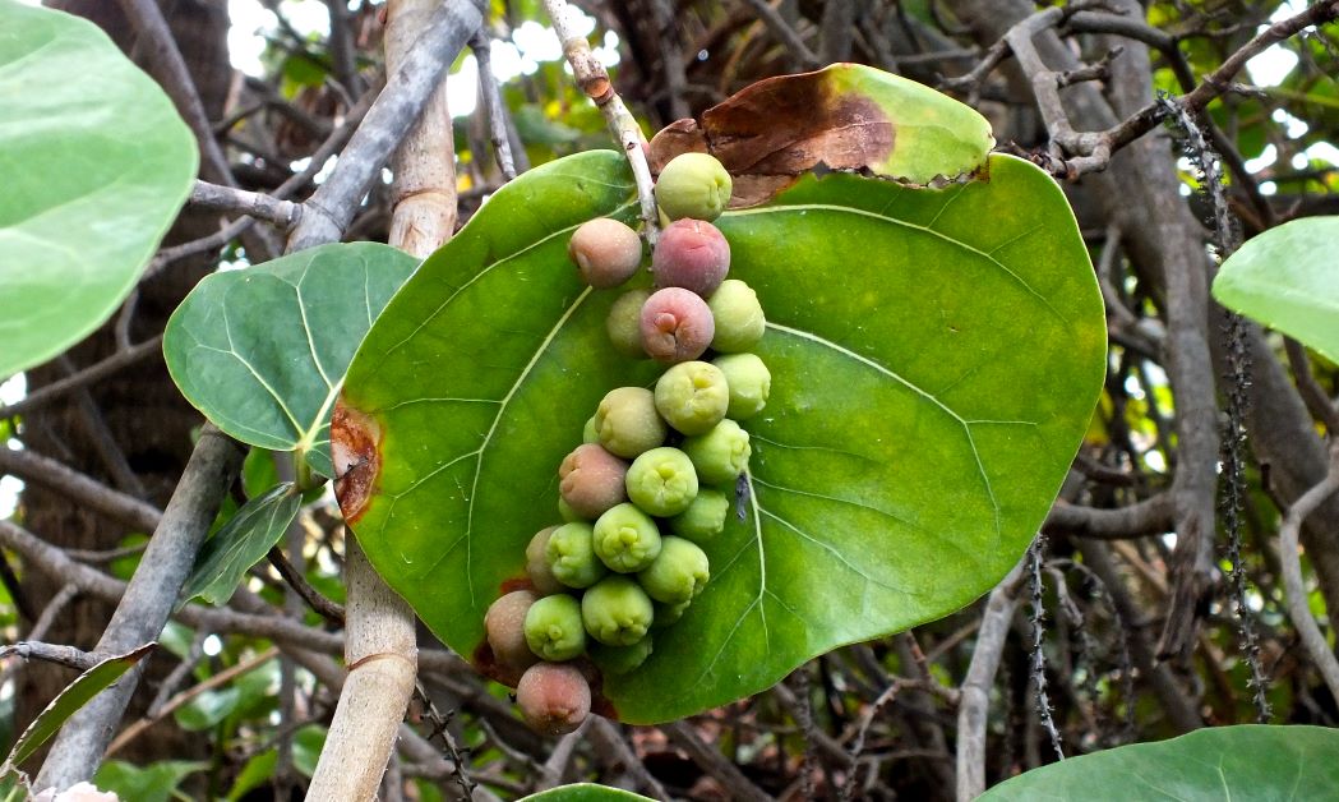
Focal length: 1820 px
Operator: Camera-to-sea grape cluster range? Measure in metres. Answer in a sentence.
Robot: The scene depth at the sea grape cluster is 0.369 m.
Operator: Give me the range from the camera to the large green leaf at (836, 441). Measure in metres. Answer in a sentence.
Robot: The large green leaf at (836, 441) appears at a camera distance of 0.416 m.
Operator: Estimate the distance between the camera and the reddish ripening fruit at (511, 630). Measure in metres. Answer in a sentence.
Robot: The camera sees the reddish ripening fruit at (511, 630) at a depth of 0.393 m.
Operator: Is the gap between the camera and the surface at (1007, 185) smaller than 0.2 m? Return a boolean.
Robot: False
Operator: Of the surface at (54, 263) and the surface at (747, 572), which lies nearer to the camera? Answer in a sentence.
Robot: Of the surface at (54, 263) and the surface at (747, 572), the shallower in depth is the surface at (54, 263).
